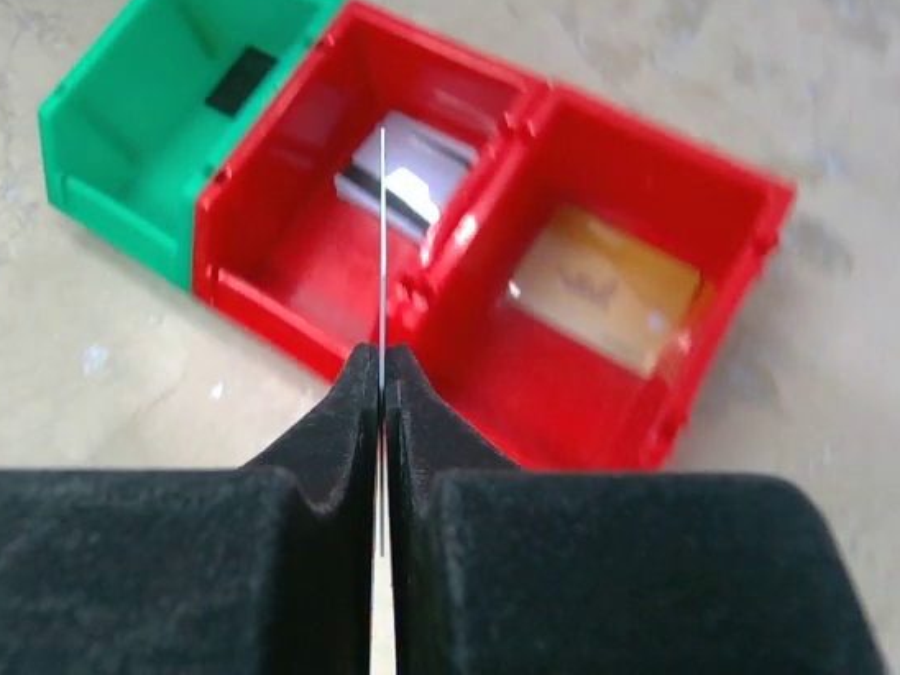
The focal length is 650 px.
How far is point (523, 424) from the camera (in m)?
0.334
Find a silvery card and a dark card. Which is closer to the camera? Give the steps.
Silvery card: at (416, 173), depth ≈ 38.5 cm
Dark card: at (238, 81), depth ≈ 43.4 cm
Depths: 38.5 < 43.4
Closer: silvery card
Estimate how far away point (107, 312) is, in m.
0.398
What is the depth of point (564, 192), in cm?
35.9
